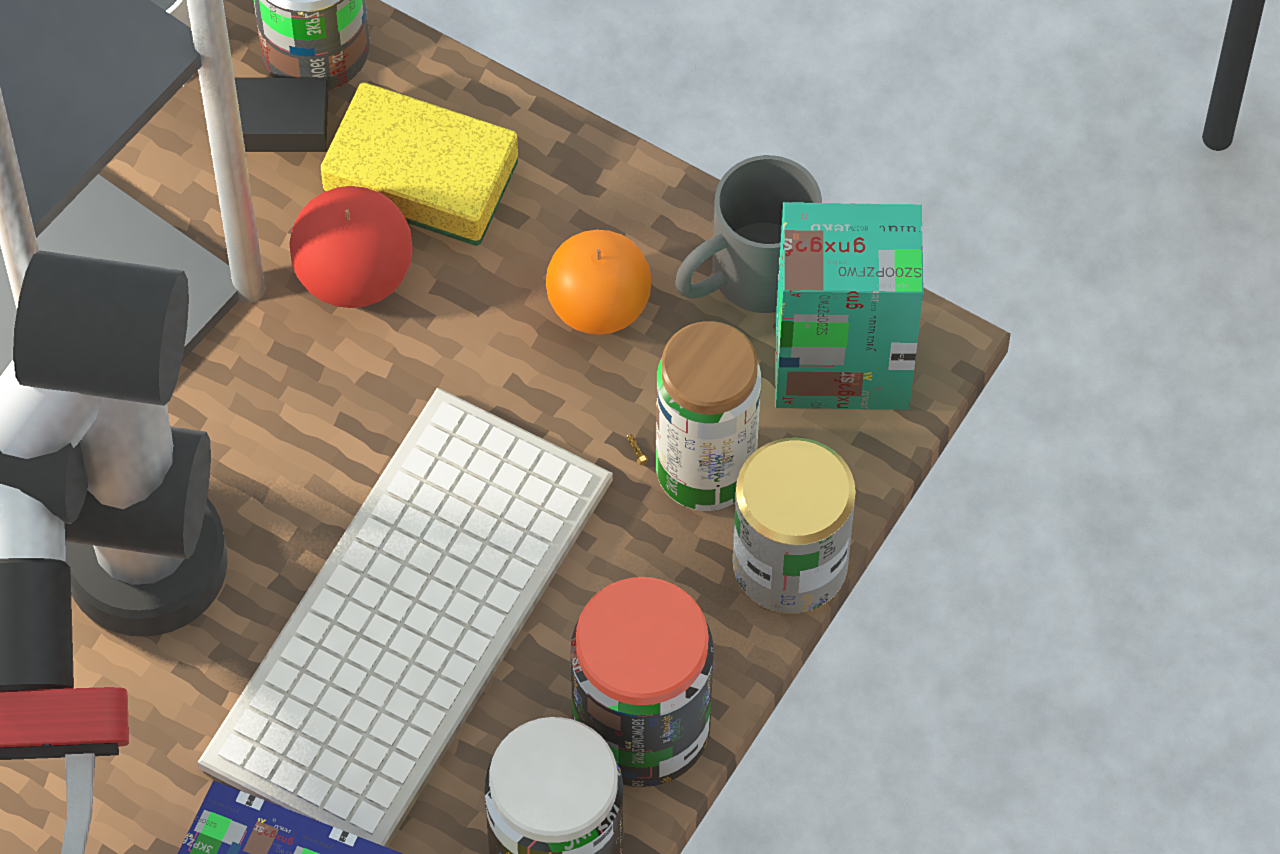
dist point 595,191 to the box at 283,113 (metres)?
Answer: 0.21
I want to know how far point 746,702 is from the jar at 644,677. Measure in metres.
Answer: 0.16
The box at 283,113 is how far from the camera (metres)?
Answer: 3.00
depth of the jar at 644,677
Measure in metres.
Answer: 2.69
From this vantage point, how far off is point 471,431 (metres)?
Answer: 2.90
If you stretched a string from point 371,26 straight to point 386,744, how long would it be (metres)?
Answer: 0.54
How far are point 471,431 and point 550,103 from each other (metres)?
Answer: 0.26
